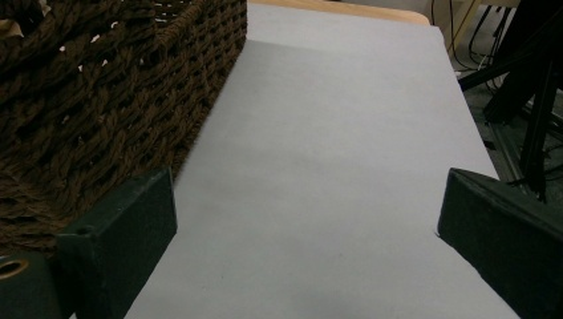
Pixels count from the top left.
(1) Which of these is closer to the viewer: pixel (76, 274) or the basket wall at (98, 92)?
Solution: Pixel (76, 274) is in front.
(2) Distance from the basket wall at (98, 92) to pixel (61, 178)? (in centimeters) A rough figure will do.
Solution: They're about 3 cm apart.
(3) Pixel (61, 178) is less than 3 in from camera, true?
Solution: No
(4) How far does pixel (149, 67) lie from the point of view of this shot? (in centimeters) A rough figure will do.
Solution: Pixel (149, 67) sits about 13 cm away.
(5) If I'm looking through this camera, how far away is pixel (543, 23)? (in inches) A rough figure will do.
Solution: 39 in from the camera.
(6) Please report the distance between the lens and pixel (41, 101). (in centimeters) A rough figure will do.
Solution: 8 cm.
